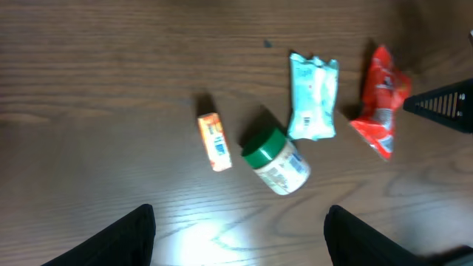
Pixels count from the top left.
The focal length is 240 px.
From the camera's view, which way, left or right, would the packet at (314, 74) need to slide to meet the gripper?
left
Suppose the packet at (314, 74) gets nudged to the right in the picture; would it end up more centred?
no
